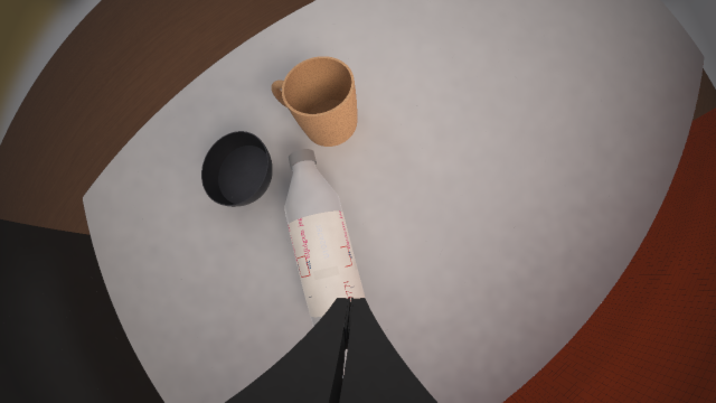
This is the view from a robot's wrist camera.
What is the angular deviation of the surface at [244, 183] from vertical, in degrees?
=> 90 deg
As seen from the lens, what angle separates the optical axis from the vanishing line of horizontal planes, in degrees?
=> 79 deg
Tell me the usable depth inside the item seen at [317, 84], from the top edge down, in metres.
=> 0.084 metres
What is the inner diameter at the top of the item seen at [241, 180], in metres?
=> 0.090 metres
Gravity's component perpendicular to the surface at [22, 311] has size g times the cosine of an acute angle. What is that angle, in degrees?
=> 90 deg
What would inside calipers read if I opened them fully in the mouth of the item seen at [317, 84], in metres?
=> 0.069 metres
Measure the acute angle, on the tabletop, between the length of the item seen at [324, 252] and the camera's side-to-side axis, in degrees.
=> 75 deg
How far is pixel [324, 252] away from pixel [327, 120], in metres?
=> 0.128 metres
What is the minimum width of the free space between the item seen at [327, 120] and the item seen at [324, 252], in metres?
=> 0.016 metres
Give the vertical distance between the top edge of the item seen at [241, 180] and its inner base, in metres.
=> 0.030 metres
